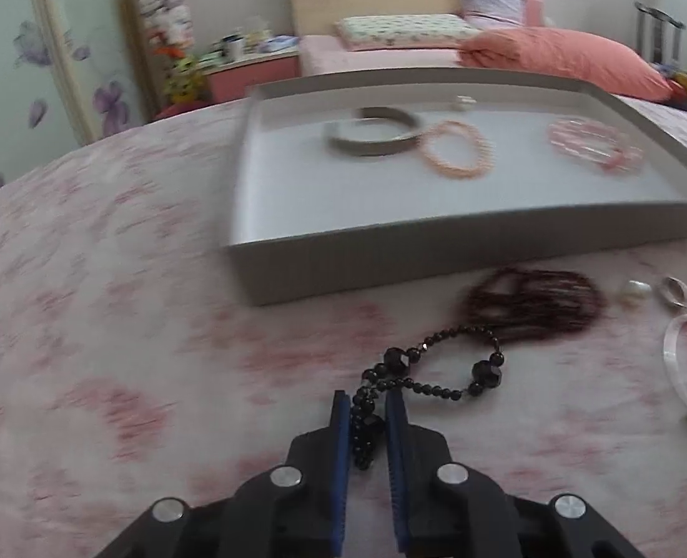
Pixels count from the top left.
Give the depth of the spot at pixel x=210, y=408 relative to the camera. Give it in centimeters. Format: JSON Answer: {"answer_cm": 13}
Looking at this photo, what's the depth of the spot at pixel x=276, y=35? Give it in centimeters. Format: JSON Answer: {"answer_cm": 178}
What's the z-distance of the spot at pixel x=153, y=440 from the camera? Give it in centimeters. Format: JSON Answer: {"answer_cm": 12}
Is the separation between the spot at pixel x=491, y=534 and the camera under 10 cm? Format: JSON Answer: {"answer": true}
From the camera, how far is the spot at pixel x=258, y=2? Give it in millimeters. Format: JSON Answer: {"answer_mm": 1639}
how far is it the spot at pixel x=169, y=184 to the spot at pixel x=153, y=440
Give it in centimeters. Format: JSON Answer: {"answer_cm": 18}
